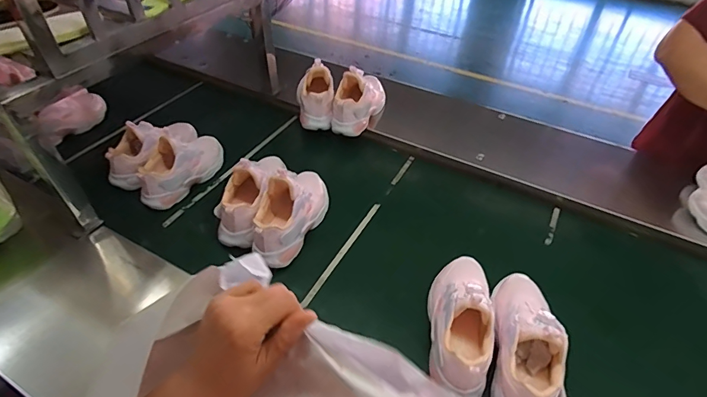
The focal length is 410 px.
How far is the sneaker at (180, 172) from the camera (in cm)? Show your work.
Opposite edges: (140, 199), (218, 140)
Real size across the view ~ 19.9 cm
Size in pixels = sqrt((218 - 140)**2 + (199 - 140)**2) = 98 px
Distance = focal length * real size / size in pixels = 410 * 19.9 / 98 = 83.3 cm
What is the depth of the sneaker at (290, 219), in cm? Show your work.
Opposite edges: (308, 170), (270, 268)
Real size across the view ~ 18.7 cm
Size in pixels = sqrt((308 - 270)**2 + (268 - 170)**2) = 105 px
Distance = focal length * real size / size in pixels = 410 * 18.7 / 105 = 73.0 cm
